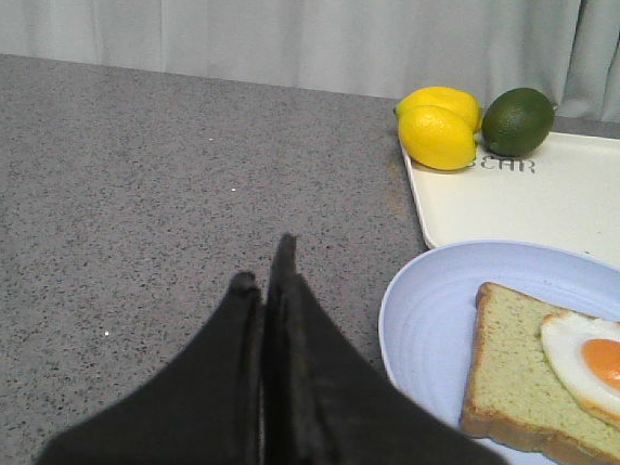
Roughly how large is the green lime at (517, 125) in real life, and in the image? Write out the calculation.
Real size ≈ 7.2 cm
Edge pixels: (517, 88), (517, 156)
Apparent size = 156 − 88 = 68 px
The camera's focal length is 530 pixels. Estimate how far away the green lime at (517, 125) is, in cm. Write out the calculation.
Distance = focal length × real size / apparent size = 530 × 7.2 / 68 = 56.1 cm
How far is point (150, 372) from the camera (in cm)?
30.9
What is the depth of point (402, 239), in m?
0.44
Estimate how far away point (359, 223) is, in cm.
45.4
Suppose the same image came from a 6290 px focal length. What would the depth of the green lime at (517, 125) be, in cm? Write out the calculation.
Distance = focal length × real size / apparent size = 6290 × 7.2 / 68 = 666.0 cm
